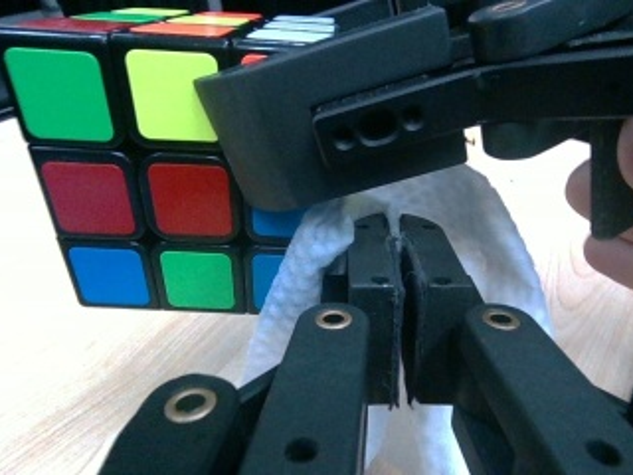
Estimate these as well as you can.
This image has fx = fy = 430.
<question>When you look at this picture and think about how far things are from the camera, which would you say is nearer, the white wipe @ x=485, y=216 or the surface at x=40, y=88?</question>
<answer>the surface at x=40, y=88</answer>
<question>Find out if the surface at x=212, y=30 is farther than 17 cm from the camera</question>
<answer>nope</answer>
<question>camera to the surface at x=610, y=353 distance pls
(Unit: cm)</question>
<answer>around 19.6 cm</answer>
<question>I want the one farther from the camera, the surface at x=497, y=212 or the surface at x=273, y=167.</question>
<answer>the surface at x=497, y=212</answer>
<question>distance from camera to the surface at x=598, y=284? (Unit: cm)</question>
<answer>around 22.9 cm</answer>
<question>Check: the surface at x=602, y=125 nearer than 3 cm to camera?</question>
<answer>nope</answer>
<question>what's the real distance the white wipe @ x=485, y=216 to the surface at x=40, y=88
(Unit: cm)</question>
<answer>around 9.0 cm</answer>
